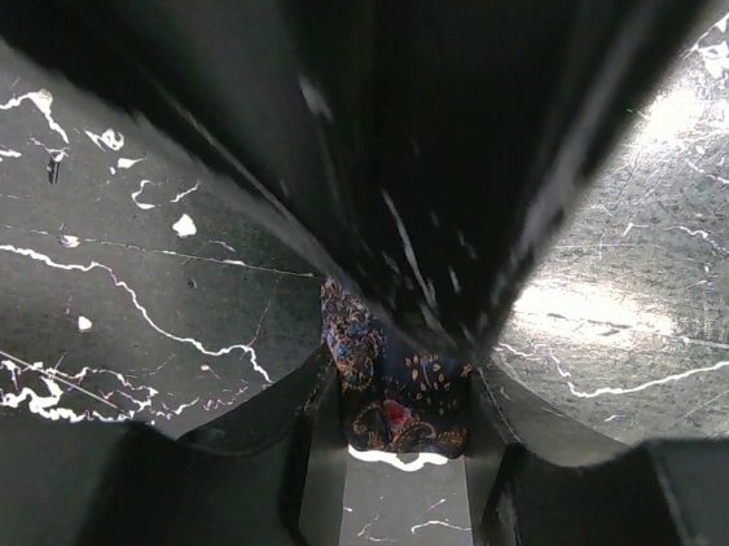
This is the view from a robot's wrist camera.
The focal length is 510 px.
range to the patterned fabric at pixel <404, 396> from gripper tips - 3.6 cm
